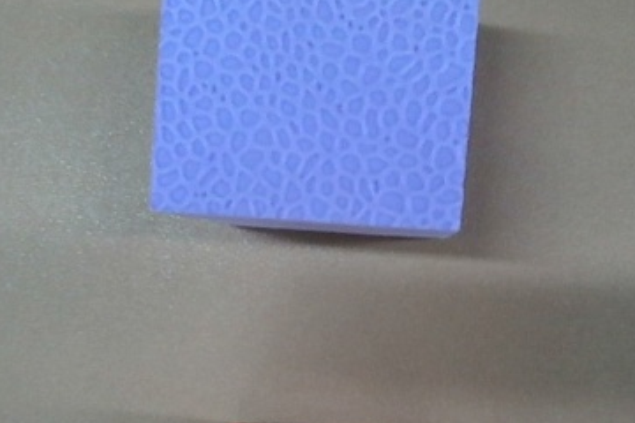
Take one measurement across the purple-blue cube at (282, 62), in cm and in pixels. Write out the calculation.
Physical span ~ 5.7 cm
Edges: (159, 54), (473, 75)
Apparent span = sqrt((473 - 159)**2 + (75 - 54)**2) = 315 px
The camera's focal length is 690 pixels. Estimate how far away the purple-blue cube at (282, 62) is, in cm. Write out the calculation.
Distance = focal length * physical span / apparent span = 690 * 5.7 / 315 = 12.5 cm
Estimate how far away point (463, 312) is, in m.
0.18
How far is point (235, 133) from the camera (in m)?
0.12
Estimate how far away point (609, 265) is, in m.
0.18
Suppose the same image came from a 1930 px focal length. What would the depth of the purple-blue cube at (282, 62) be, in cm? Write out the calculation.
Distance = focal length * physical span / apparent span = 1930 * 5.7 / 315 = 34.9 cm
